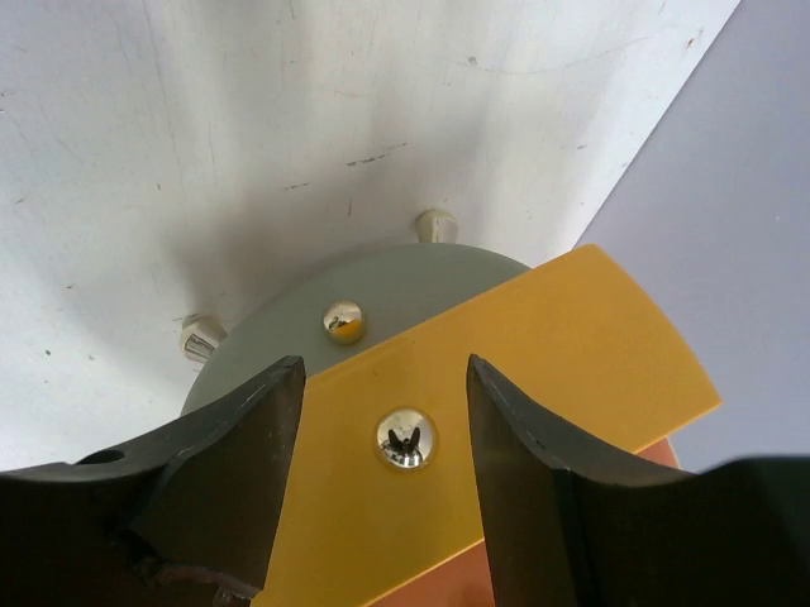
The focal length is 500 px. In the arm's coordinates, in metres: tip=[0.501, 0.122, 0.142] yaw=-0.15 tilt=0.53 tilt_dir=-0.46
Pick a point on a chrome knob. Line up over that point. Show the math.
Chrome knob: at (405, 438)
Where the gripper would land: (247, 127)
Error right in the picture ≈ 0.000 m
Error up in the picture ≈ -0.033 m
Picture right, in the arm's axes = (cos(yaw), sin(yaw)) = (cos(-0.15), sin(-0.15)) = (0.989, -0.149)
Picture up, in the arm's axes = (-sin(yaw), cos(yaw)) = (0.149, 0.989)
Move = error right × picture right + error up × picture up = 0.000 × (0.989, -0.149) + (-0.033) × (0.149, 0.989) = (-0.005, -0.033) m
Goal = tip + move = (0.501, 0.122) + (-0.005, -0.033) = (0.496, 0.089) m
Length of the move = √((-0.005)² + (-0.033)²) = 0.033 m
Lined up already (within 0.02 m)? 0.033 ≥ 0.02, so no
